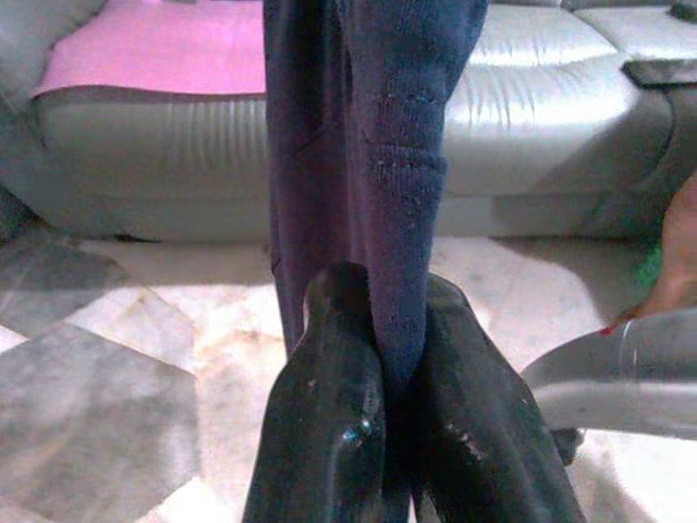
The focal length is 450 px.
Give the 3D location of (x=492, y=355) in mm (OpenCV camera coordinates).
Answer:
(20, 13, 63)

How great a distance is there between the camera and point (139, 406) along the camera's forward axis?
82.8 centimetres

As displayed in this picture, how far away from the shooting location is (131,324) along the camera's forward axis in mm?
922

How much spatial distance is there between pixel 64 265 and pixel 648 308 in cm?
124.9

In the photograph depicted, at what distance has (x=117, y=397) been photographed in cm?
83.7

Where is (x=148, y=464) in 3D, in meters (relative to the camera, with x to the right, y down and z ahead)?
(-0.356, 0.356, 0.773)

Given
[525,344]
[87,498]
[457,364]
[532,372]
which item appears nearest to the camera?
[457,364]

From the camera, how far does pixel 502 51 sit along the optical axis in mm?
949

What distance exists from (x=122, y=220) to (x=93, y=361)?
28.7 cm

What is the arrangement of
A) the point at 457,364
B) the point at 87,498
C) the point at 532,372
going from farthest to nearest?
the point at 87,498
the point at 532,372
the point at 457,364

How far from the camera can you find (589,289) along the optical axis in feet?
3.42

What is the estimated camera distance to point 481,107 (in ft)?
2.58

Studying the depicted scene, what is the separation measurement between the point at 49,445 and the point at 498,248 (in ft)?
3.36

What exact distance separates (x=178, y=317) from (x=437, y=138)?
96.1 centimetres

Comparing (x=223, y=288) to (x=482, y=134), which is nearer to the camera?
(x=482, y=134)

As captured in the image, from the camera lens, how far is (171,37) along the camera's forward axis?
80.9cm

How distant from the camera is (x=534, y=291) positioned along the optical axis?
1.03 m

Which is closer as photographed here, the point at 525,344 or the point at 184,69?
the point at 184,69

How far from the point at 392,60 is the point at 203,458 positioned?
856 millimetres

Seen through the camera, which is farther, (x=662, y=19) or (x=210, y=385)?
(x=662, y=19)

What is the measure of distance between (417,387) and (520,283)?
1053 millimetres

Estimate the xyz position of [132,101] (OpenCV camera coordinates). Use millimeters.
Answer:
(-351, -257, 704)

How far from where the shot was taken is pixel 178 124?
721mm
